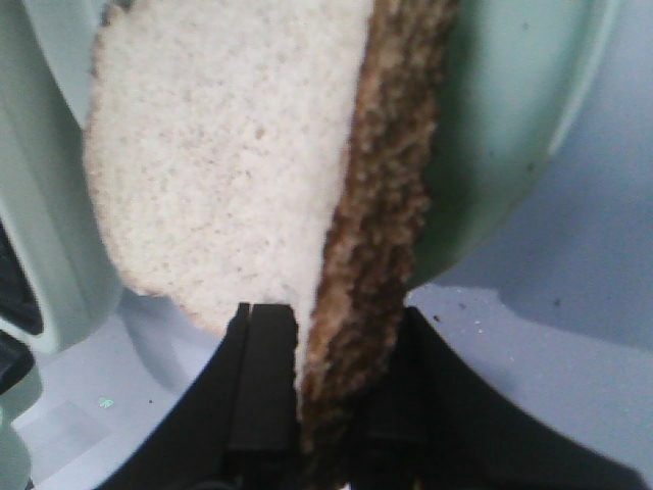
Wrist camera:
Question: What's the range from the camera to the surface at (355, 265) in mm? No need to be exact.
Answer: 77 mm.

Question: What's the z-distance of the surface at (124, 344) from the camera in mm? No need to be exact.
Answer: 290 mm.

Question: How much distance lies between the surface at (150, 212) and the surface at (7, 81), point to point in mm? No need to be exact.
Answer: 71 mm.

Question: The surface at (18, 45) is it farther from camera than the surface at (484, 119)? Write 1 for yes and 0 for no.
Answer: 1

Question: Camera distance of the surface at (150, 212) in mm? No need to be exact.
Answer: 156 mm.

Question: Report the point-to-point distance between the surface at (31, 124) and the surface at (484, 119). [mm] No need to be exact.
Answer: 158 mm.

